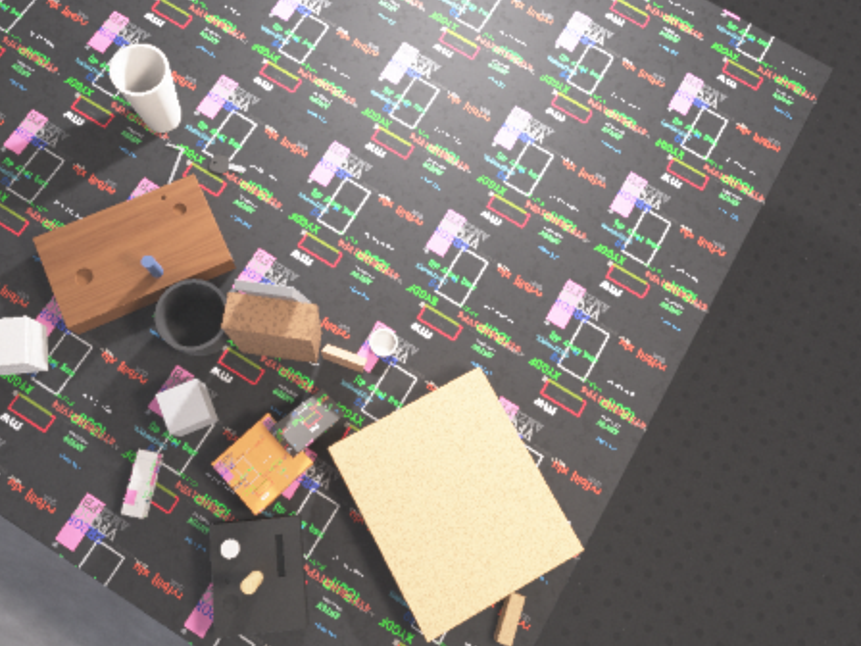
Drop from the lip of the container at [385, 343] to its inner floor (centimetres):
1.2 cm
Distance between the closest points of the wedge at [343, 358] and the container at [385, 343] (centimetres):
1.2 cm
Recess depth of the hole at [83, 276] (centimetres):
0.6 cm
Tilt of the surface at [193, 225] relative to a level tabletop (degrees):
1°
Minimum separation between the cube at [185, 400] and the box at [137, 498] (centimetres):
2.7 cm
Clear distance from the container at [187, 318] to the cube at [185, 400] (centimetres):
3.0 cm
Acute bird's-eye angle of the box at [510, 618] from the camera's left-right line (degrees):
71°
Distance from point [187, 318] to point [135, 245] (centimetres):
10.6 cm
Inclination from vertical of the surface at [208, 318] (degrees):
90°
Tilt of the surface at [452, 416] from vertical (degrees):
90°
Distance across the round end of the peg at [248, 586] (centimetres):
1.5 cm
